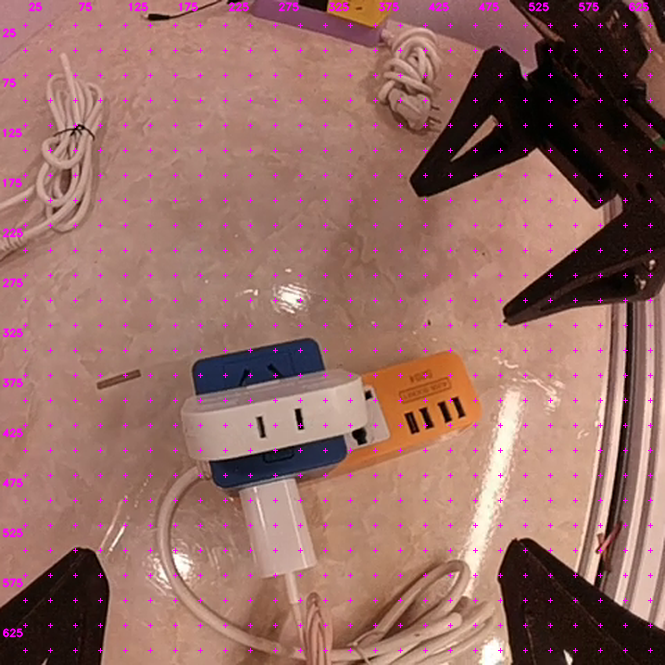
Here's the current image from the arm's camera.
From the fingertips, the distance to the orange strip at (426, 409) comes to 7.8 inches.
